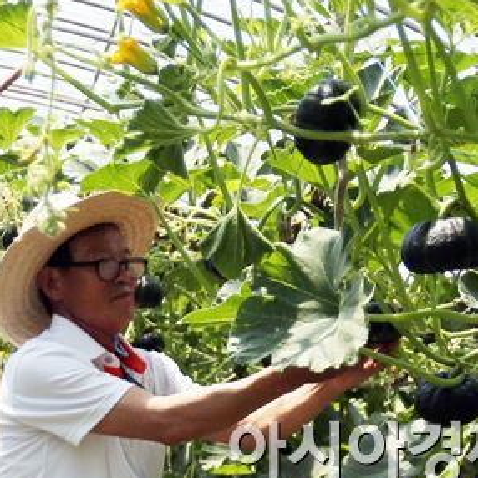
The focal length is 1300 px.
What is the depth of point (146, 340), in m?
3.669
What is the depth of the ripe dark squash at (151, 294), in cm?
326.2
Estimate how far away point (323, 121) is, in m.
1.682
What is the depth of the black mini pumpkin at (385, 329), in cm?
202.7
